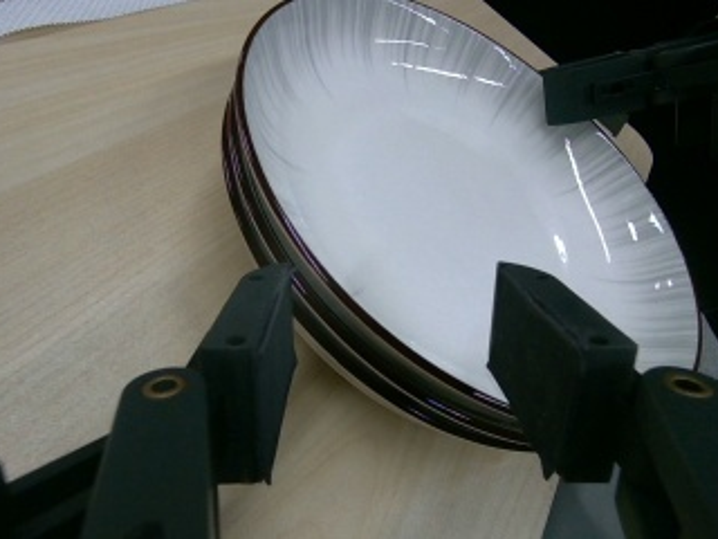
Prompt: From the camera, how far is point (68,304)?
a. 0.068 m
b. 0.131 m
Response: b

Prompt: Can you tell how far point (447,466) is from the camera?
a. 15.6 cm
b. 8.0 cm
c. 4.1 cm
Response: a

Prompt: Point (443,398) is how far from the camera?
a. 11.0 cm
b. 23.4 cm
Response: a

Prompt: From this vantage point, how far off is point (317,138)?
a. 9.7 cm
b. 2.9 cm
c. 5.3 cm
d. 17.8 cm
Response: d

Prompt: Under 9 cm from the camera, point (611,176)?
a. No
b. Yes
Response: a

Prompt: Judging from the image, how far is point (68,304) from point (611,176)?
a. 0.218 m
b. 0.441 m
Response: a

